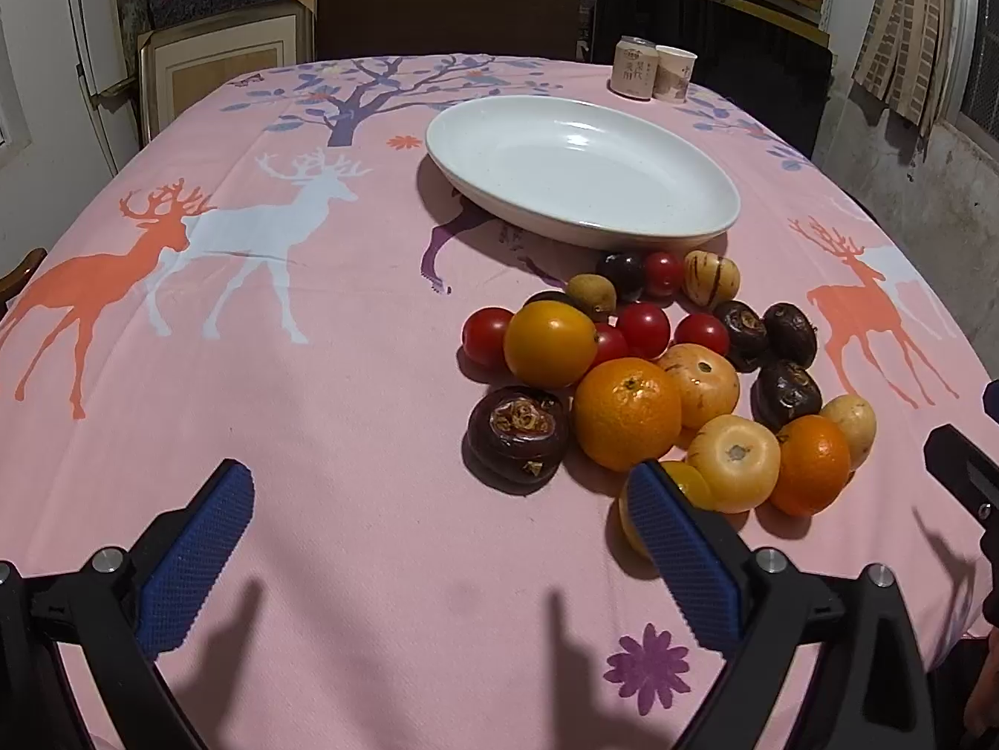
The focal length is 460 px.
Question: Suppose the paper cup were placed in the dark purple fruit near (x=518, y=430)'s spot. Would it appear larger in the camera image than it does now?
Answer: yes

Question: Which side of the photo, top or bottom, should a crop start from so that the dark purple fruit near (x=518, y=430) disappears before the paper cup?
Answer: bottom

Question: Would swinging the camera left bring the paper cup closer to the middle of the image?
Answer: no

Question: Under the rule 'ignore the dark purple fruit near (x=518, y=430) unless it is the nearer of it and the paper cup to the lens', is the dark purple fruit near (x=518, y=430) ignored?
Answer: no

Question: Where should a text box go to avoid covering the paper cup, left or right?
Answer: left

